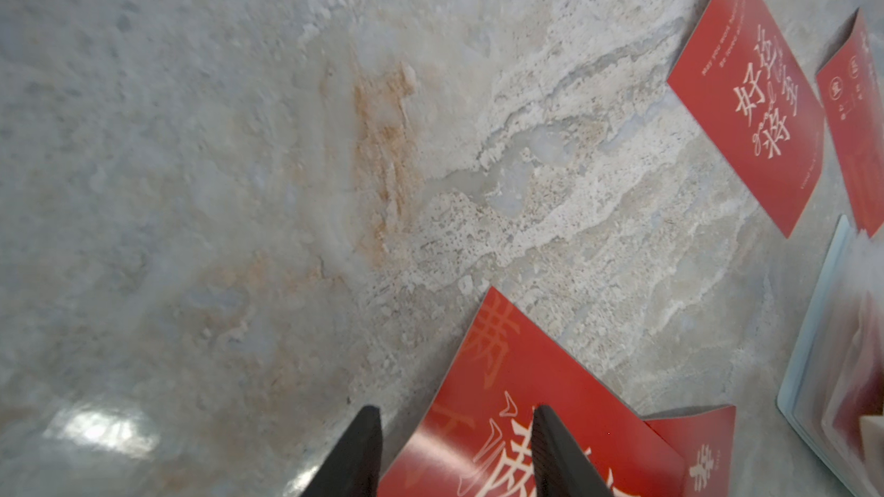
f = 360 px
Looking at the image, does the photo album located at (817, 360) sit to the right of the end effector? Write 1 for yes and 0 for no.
1
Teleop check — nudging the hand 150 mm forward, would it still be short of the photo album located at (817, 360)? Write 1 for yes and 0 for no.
0
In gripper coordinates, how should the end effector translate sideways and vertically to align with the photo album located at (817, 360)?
230 mm right, 91 mm down
